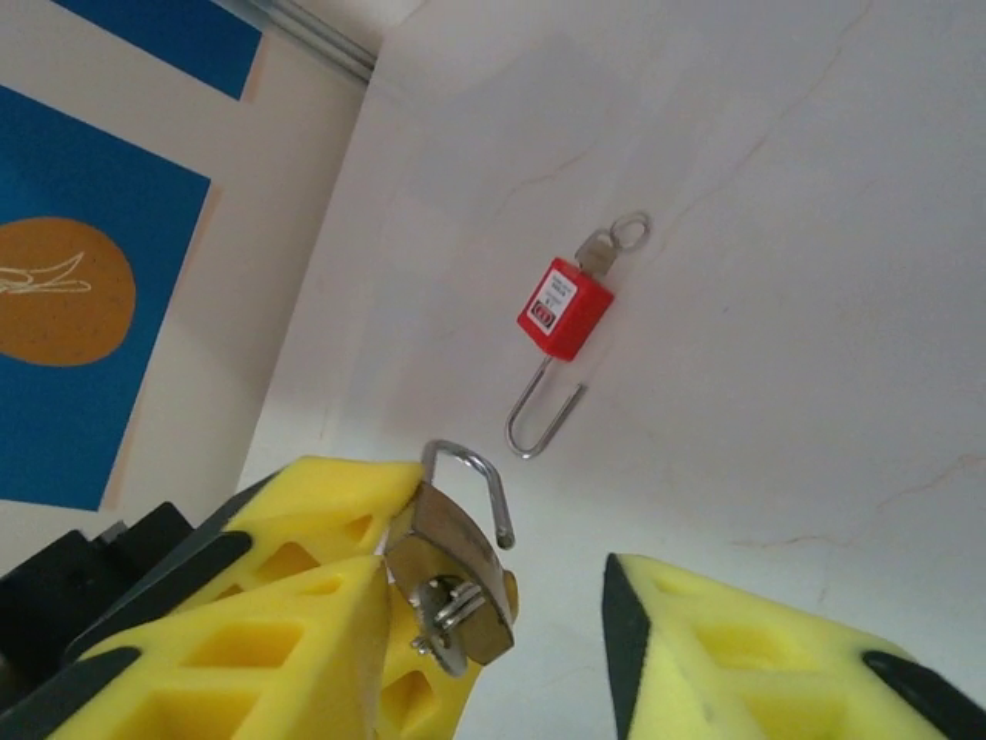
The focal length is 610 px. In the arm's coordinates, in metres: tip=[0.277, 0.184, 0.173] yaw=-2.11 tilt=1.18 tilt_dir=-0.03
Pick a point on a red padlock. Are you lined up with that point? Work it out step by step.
Red padlock: pixel (564, 310)
Where the gripper would land, going straight down: (891, 634)
Gap right in the picture: about -0.107 m
Gap up in the picture: about 0.162 m
Picture right, in the arm's axes = (cos(yaw), sin(yaw)) = (cos(-2.11), sin(-2.11)) = (-0.513, -0.858)
Picture up, in the arm's axes = (-sin(yaw), cos(yaw)) = (0.858, -0.513)
Move = gap right * picture right + gap up * picture up = -0.107 * (-0.513, -0.858) + 0.162 * (0.858, -0.513) = (0.194, 0.009) m
Target = tip + move = (0.277, 0.184) + (0.194, 0.009) = (0.471, 0.193) m
Distance to move = sqrt(0.194^2 + 0.009^2) = 0.194 m
Lined up (within 0.02 m)? 0.194 >= 0.02, so no
